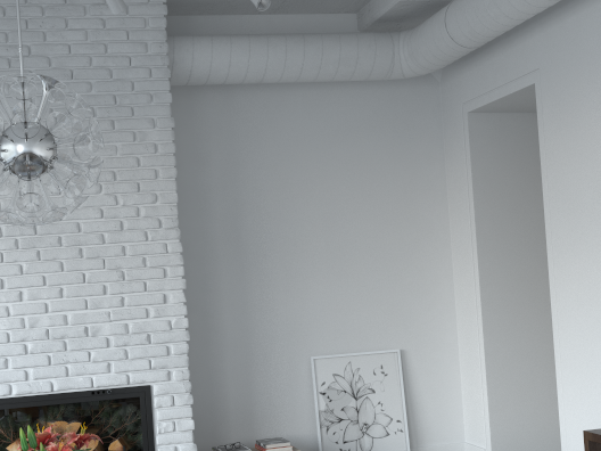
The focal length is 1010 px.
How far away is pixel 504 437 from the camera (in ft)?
22.1

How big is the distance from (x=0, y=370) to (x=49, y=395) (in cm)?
32

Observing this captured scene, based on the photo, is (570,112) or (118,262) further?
(118,262)

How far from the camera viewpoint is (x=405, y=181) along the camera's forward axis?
710 centimetres

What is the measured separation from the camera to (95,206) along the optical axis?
598 centimetres

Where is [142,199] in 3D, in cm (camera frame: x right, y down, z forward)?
(-95, -15, 604)

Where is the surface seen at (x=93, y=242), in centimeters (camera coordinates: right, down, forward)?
(-123, 10, 595)

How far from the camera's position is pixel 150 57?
20.1 ft

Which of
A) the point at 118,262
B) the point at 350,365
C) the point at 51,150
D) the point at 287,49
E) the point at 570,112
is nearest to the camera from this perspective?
the point at 51,150

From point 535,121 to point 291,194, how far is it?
172 centimetres

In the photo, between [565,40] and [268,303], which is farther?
[268,303]

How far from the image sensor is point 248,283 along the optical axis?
6.77 meters

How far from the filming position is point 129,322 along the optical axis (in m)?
5.98

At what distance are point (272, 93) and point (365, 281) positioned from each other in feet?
4.71

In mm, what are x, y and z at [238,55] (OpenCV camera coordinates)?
(-391, -1064, 6369)

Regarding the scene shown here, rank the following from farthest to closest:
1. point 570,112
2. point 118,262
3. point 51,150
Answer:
point 118,262
point 570,112
point 51,150

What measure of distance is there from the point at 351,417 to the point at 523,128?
2271 millimetres

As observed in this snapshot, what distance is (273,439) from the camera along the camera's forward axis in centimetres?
648

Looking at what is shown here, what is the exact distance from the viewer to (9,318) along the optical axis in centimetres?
581

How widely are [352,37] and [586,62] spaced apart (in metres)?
1.74

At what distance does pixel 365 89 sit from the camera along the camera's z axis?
7.08 m

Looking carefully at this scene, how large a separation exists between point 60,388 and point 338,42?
2785mm

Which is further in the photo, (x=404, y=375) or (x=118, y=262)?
(x=404, y=375)
